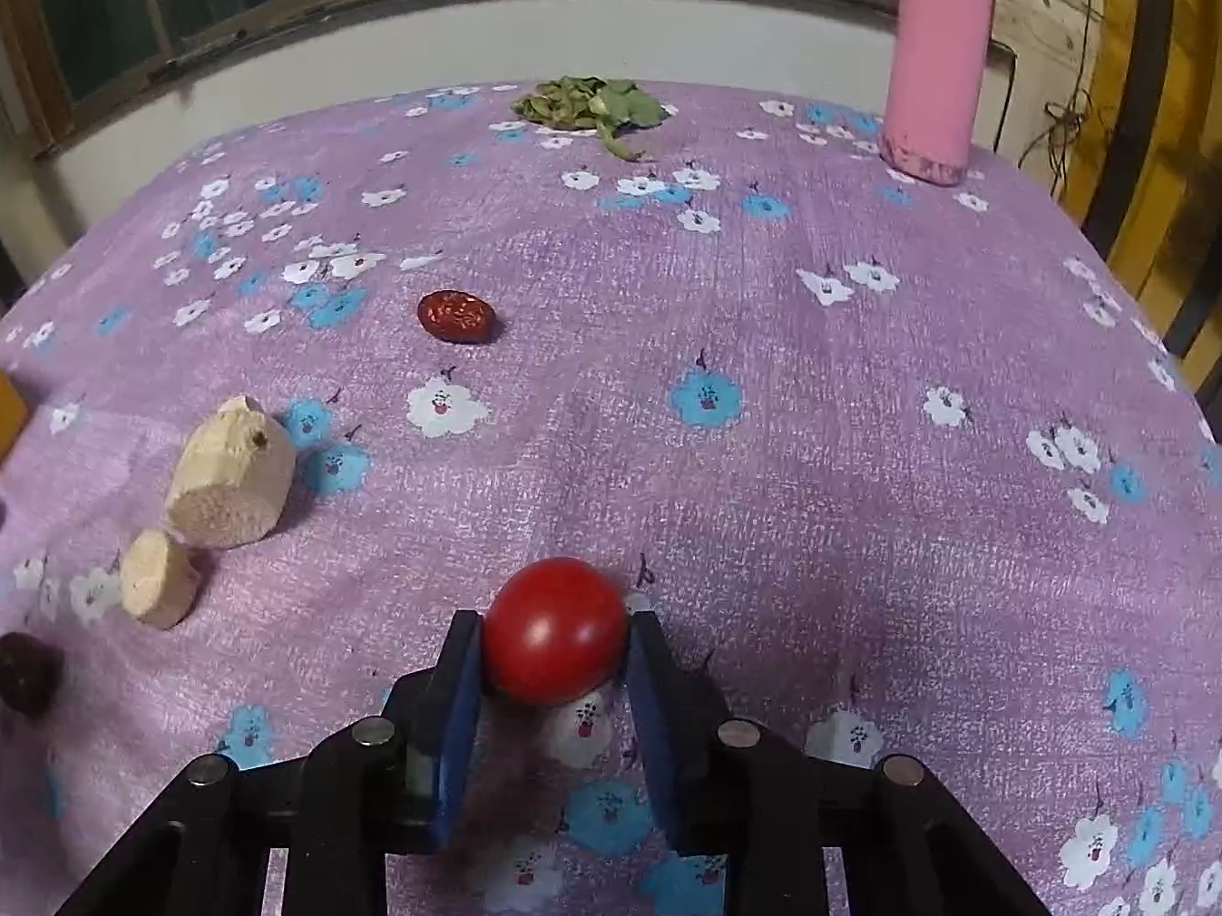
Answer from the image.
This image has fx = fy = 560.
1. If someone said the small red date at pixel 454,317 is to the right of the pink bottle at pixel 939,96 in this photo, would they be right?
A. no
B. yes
A
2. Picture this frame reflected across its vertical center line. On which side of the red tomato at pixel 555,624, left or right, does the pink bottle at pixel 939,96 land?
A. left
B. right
A
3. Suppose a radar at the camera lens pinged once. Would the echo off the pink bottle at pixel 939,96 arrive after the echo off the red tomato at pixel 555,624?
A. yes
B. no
A
